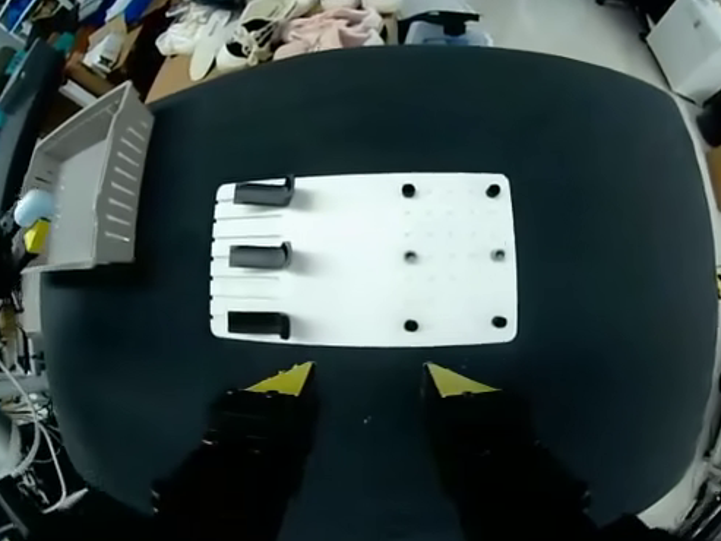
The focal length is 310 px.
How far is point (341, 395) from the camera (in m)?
0.270
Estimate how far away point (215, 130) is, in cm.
32.2
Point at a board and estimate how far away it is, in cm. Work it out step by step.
Position in the image: (394, 258)
Endpoints: (363, 174), (363, 345)
Apparent size = 345 - 174 = 171 px
Physical size ≈ 15.8 cm
Distance from the camera = focal length × physical size / apparent size = 310 × 15.8 / 171 = 28.6 cm
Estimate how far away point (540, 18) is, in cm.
115.8
